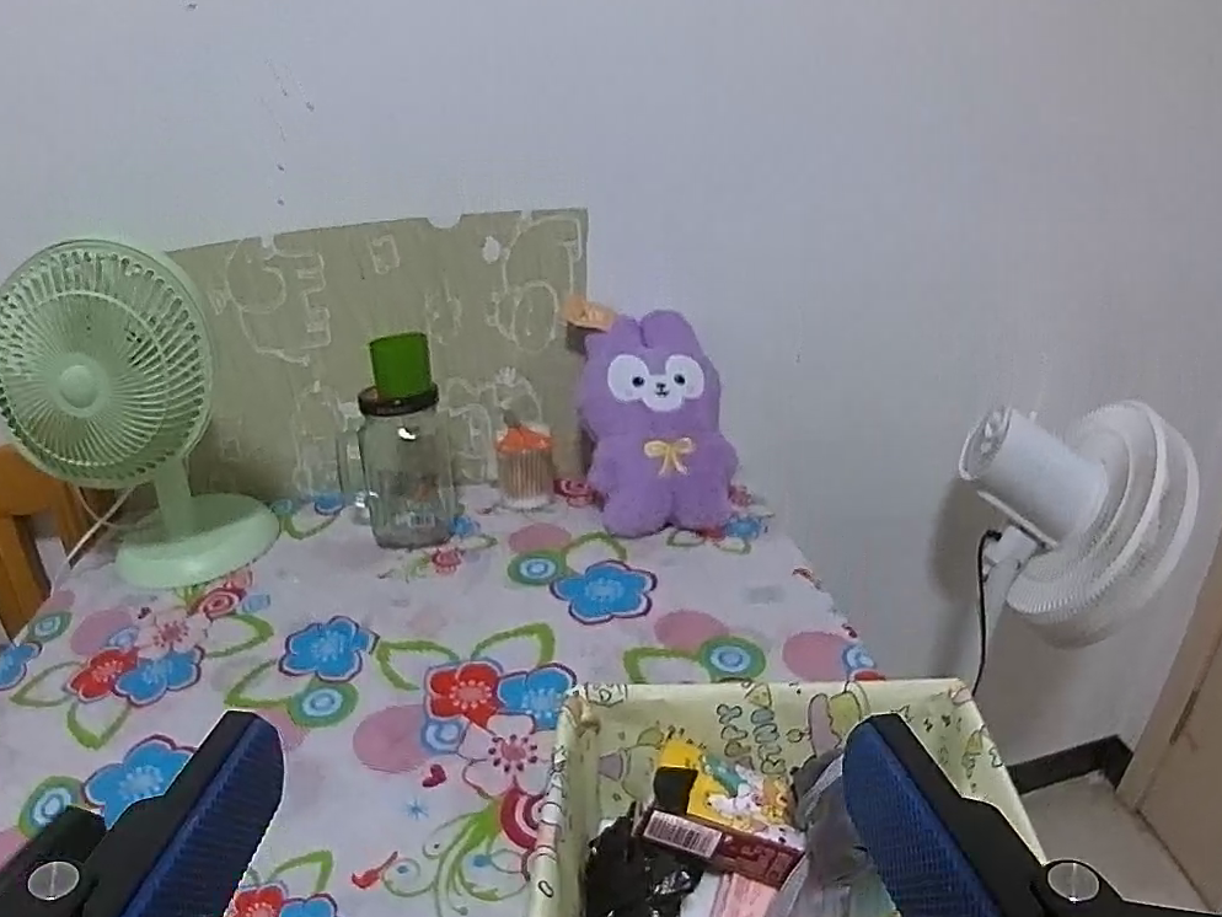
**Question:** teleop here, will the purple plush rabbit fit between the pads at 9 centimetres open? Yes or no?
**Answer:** no

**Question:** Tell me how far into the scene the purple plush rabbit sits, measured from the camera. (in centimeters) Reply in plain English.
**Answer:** Roughly 67.0 centimetres from the viewpoint.

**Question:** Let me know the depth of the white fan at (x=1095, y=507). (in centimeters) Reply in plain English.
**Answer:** Estimated at 65.9 centimetres.

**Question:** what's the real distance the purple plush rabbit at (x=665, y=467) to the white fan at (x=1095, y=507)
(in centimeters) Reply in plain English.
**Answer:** It's about 47.7 centimetres.

